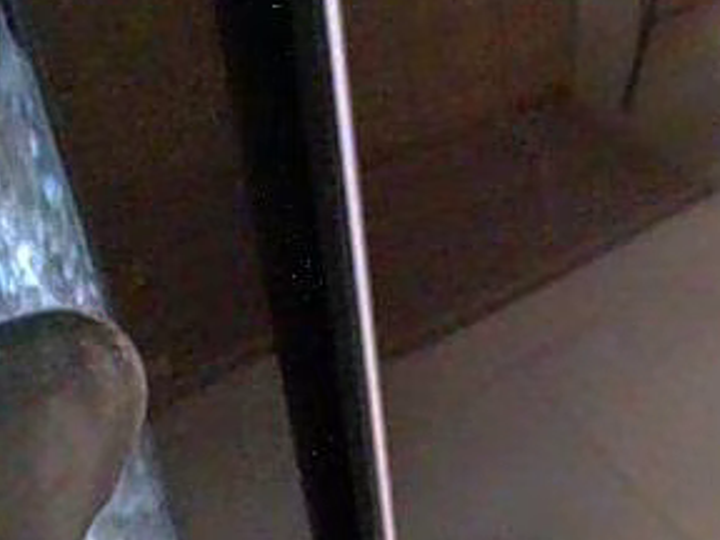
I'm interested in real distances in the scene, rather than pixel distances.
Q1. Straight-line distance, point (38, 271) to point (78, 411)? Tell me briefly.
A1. I get 22.2 centimeters.

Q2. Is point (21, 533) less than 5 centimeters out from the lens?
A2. Nope

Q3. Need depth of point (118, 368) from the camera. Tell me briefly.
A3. It's 9.7 centimeters away.

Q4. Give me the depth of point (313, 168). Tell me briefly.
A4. 24.0 centimeters.

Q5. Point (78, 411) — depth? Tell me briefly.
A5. The depth is 8.8 centimeters.

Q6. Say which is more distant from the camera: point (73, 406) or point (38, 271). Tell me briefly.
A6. Point (38, 271) lies farther out.

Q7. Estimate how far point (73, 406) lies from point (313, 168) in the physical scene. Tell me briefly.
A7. I get 15.8 centimeters.

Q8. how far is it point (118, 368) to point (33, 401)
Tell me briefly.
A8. Looks like 1.7 centimeters.

